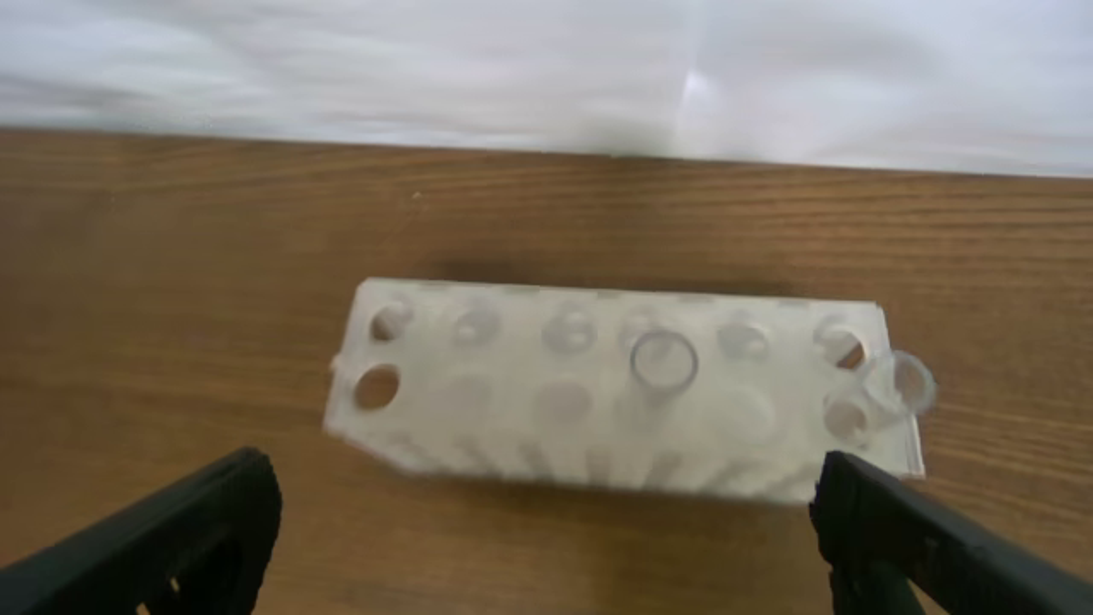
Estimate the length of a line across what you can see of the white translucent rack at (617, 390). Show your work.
Real size ≈ 17.0 cm
Edges: (335, 378), (845, 403)
Apparent size = √((845 − 335)² + (403 − 378)²) = 511 px
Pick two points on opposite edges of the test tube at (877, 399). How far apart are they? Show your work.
Real size ≈ 1.9 cm
Edges: (861, 368), (892, 426)
Apparent size = √((892 − 861)² + (426 − 368)²) = 66 px
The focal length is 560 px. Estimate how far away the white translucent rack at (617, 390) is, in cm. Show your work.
Distance = focal length × real size / apparent size = 560 × 17.0 / 511 = 18.6 cm
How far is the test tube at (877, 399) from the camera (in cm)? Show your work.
Distance = focal length × real size / apparent size = 560 × 1.9 / 66 = 16.1 cm
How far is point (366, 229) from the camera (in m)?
0.326
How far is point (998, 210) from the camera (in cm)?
29.8
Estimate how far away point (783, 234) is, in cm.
30.2
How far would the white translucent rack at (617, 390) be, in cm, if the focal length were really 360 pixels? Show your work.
Distance = focal length × real size / apparent size = 360 × 17.0 / 511 = 12.0 cm
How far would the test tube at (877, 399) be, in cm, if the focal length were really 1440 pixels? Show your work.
Distance = focal length × real size / apparent size = 1440 × 1.9 / 66 = 41.5 cm
